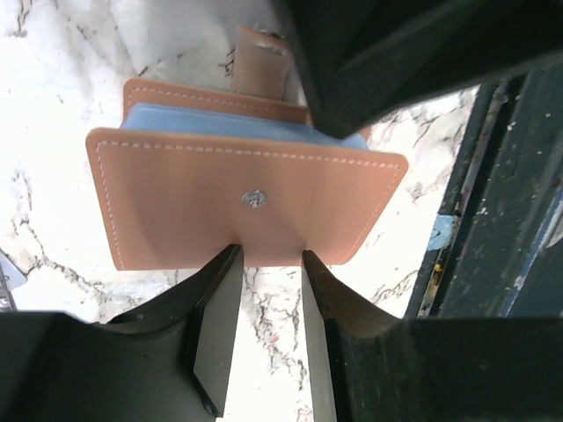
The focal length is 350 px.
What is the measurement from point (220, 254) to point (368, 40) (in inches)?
3.49

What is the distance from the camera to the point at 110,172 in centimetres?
10.7

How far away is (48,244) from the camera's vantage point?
0.147 meters

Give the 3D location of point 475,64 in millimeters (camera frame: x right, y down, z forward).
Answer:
(42, -33, 75)

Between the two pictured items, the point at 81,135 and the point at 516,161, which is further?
the point at 516,161

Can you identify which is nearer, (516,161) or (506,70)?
(506,70)

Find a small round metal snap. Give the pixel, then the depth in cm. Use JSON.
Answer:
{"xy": [253, 200], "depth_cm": 12.5}

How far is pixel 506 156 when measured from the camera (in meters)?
0.199

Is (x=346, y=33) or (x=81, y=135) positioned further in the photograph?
(x=81, y=135)

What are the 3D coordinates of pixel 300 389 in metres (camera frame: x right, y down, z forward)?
(0.011, 0.121, 0.236)

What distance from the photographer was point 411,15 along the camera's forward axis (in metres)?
0.067

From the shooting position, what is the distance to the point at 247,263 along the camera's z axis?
0.153 metres

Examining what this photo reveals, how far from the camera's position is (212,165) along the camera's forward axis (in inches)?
4.42

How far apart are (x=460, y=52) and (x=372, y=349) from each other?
7.3 centimetres

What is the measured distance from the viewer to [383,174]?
0.123 m

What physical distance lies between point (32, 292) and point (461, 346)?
180mm

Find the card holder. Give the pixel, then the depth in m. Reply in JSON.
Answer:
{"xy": [246, 221], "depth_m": 0.133}

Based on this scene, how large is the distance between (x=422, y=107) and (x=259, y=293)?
0.128 metres

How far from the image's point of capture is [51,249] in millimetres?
148
